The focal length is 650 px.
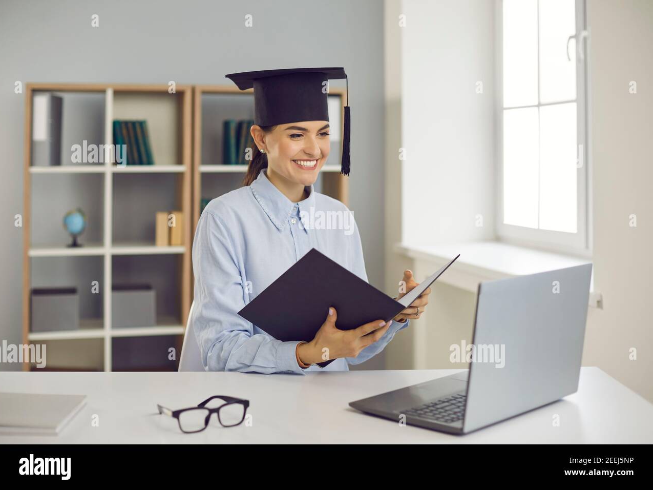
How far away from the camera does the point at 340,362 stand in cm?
168

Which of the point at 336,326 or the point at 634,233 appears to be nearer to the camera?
the point at 336,326

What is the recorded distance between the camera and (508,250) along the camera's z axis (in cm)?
302

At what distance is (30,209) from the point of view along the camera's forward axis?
3.31 meters

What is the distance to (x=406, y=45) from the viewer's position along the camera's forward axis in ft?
11.0

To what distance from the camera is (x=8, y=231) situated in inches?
134

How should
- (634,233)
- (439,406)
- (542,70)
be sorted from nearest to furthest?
(439,406) → (634,233) → (542,70)

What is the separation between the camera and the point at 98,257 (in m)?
3.47

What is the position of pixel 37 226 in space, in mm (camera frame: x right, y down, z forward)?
(-1523, -98, 3400)

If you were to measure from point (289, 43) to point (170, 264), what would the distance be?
1.40 meters

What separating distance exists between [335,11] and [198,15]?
0.76m

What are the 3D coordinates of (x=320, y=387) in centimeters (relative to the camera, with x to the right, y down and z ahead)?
(-1, 29, 129)

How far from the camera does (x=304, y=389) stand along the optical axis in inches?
50.3

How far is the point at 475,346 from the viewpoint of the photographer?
970 millimetres

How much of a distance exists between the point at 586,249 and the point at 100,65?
2582mm

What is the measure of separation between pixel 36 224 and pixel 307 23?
183 centimetres

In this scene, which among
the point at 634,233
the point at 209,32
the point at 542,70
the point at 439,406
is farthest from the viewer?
the point at 209,32

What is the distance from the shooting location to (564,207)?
2.78 meters

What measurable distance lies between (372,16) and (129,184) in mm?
1661

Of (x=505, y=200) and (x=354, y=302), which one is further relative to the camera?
(x=505, y=200)

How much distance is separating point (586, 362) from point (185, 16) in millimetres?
2676

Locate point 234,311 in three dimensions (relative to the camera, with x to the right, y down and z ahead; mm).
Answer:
(-212, 152, 1485)
